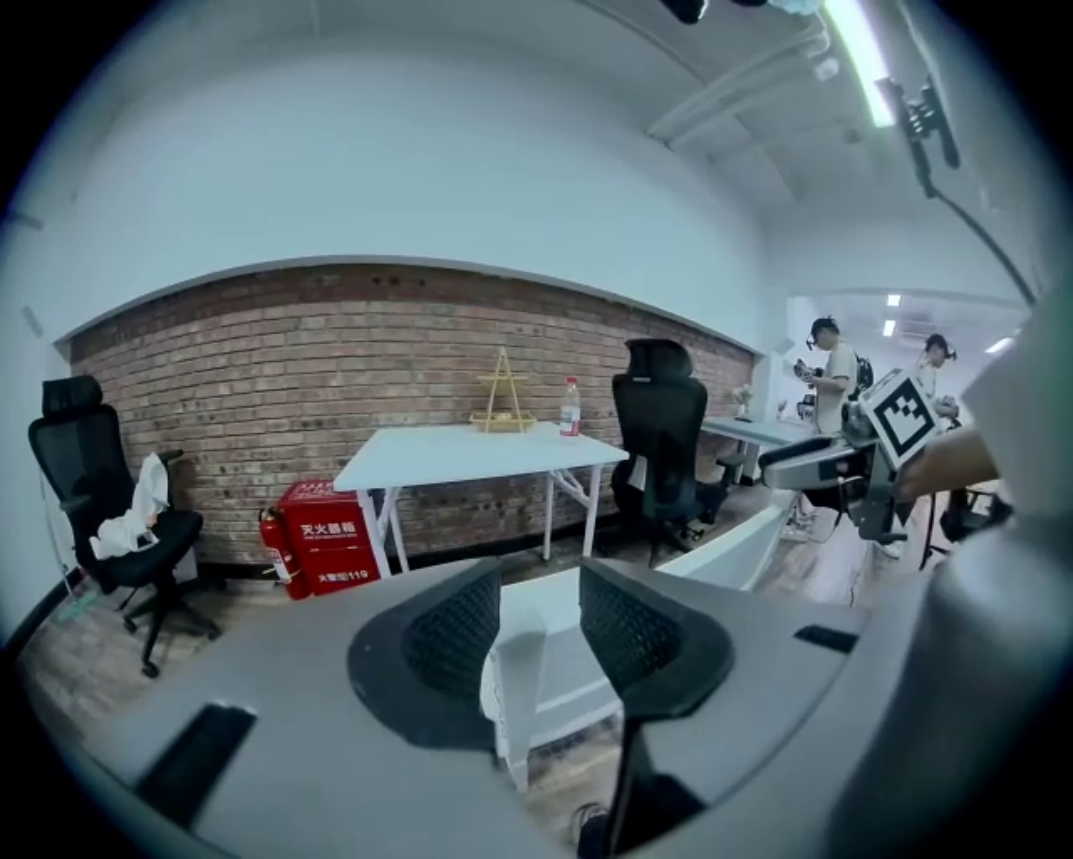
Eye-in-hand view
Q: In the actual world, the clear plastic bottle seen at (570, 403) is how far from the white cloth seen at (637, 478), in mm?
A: About 581 millimetres
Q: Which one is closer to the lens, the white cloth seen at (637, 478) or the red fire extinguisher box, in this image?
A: The red fire extinguisher box
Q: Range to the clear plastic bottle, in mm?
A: About 811 millimetres
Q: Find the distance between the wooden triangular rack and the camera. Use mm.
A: About 966 millimetres
